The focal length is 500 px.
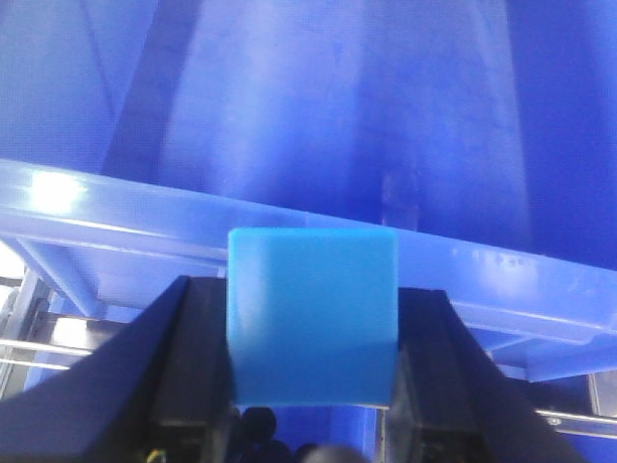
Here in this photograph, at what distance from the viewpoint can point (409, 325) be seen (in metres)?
0.101

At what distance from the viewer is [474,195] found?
380 mm

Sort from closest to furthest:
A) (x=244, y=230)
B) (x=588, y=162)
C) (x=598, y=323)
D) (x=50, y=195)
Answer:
1. (x=244, y=230)
2. (x=50, y=195)
3. (x=598, y=323)
4. (x=588, y=162)

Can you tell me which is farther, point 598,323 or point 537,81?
point 537,81

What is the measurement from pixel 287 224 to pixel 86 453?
0.104 meters

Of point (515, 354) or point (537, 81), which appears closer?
point (515, 354)

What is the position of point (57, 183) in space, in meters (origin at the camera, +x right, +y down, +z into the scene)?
(-0.073, -0.014, 0.143)

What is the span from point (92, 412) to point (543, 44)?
449 mm

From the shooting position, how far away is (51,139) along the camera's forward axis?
23.8 cm

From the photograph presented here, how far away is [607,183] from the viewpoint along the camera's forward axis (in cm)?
31.6

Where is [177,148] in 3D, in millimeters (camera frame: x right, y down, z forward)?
(-90, -57, 338)

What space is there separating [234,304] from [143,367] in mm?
23

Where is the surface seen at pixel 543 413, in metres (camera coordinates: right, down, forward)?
(0.149, 0.116, 0.328)

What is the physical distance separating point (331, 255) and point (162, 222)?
6.9cm

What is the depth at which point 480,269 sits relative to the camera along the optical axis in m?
0.163

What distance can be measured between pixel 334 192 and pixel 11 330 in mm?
211

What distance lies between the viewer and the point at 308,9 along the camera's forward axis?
423 millimetres

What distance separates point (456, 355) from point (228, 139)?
0.937 ft

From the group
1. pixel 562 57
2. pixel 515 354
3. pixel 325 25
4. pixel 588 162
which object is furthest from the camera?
pixel 325 25

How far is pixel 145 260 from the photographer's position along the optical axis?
0.176 metres

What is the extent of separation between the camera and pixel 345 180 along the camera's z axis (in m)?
0.358

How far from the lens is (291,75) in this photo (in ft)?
1.271

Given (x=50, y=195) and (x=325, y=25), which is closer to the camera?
(x=50, y=195)
